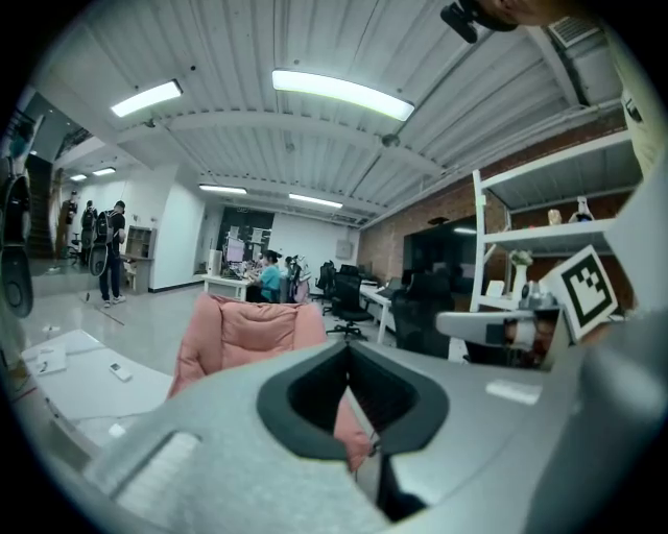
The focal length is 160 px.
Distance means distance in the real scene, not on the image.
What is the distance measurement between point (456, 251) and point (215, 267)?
2763 mm

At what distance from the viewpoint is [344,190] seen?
138.42 inches

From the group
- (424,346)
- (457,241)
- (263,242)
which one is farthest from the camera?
(263,242)

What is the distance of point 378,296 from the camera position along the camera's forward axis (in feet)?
7.572

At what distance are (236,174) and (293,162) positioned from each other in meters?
1.657

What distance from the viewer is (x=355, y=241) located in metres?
5.001

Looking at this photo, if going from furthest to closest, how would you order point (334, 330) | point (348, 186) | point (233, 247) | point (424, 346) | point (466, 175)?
point (348, 186) > point (334, 330) > point (233, 247) > point (466, 175) > point (424, 346)

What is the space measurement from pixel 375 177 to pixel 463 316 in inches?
126.53

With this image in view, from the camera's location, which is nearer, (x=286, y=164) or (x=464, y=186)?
(x=464, y=186)

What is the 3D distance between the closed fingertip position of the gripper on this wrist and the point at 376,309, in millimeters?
3244

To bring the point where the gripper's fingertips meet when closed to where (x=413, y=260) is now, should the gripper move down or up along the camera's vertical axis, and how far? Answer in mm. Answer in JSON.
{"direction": "up", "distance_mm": 106}

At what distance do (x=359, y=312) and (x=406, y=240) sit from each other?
4.184ft

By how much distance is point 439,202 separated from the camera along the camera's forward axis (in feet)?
6.831

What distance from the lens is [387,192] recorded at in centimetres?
326.6

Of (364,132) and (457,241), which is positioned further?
(364,132)

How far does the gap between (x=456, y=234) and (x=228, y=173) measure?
451.8 centimetres

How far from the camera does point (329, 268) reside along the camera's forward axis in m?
3.797

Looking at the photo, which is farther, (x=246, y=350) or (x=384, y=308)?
(x=384, y=308)

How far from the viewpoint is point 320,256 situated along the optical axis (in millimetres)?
4900

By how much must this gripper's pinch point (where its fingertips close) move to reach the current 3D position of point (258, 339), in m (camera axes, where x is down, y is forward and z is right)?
(0.310, 0.553, -0.414)

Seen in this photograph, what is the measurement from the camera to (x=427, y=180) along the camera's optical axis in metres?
2.345

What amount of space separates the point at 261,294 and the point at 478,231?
254.5 centimetres

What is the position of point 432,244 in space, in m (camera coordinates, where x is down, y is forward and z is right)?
(-0.230, 1.692, 1.051)

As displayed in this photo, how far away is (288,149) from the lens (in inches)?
85.65

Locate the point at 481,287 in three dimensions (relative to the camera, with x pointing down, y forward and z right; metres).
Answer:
(0.161, 0.873, 0.958)

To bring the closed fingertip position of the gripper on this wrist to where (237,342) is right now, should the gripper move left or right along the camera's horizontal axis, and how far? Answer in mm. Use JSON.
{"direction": "left", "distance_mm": 502}

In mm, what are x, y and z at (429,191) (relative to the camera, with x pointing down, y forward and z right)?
(-1152, 2174, 1368)
